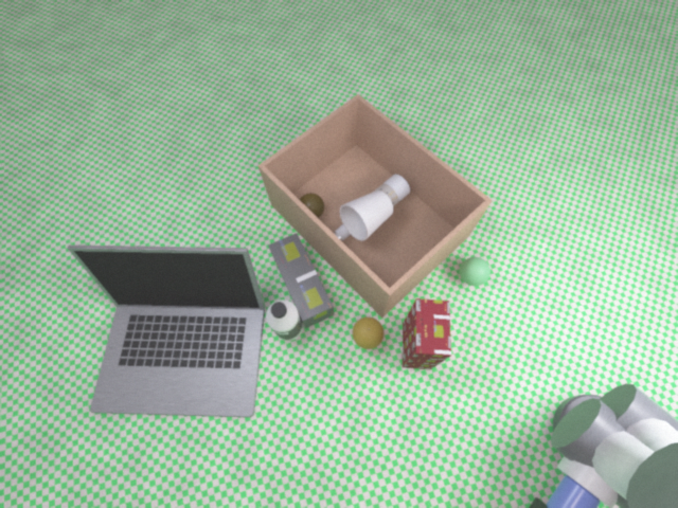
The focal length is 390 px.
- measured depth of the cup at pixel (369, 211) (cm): 84.1
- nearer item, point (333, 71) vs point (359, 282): point (359, 282)
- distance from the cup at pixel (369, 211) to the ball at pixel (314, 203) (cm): 15.7
